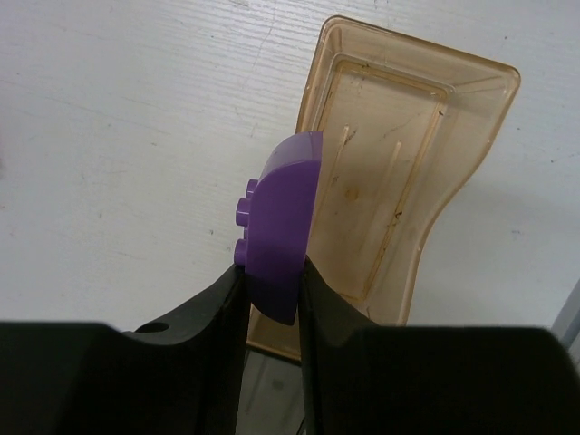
wondering how long the purple rounded lego is
Use a full sentence.

In the real world, the longest dimension of the purple rounded lego is about 6.2 centimetres.

Which sits closer to the camera, the purple rounded lego or the tan container, in this frame? Use a full sentence.

The nearer to the camera, of the purple rounded lego and the tan container, is the purple rounded lego.

Roughly how far is the purple rounded lego at [283, 217] from the tan container at [399, 136] in the actual scene? Use a full sentence.

The estimated distance from the tan container to the purple rounded lego is 12.6 centimetres.

Does the purple rounded lego have a width larger than 5.7 centimetres? Reply YES or NO.

NO

